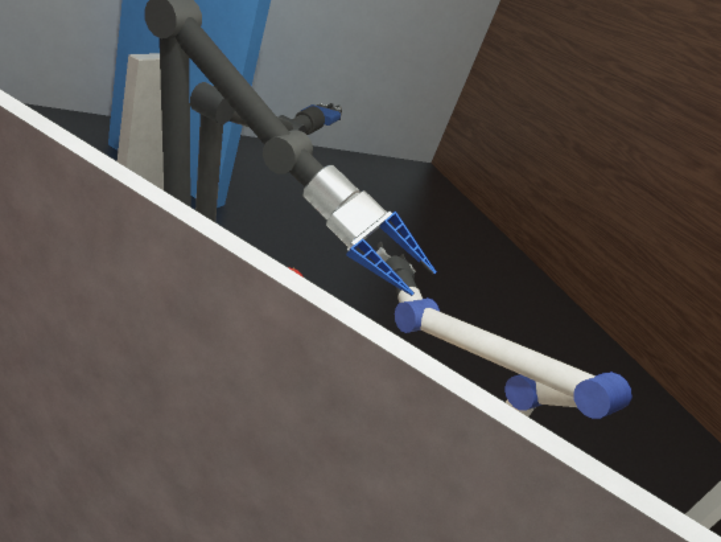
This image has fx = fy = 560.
I'd like the distance from the camera to the point at (382,255). Answer in a sentence.
Answer: The z-distance from the camera to the point at (382,255) is 1.38 m.
Seen from the camera, which is farther off, the point at (604,430) or the point at (406,323)? Answer in a sentence.
Answer: Of the point at (604,430) and the point at (406,323), the one with the larger depth is the point at (604,430).
The point at (428,324) or the point at (421,335): which one is farther away from the camera? Answer in a sentence.
Answer: Of the point at (428,324) and the point at (421,335), the one farther from the camera is the point at (421,335).
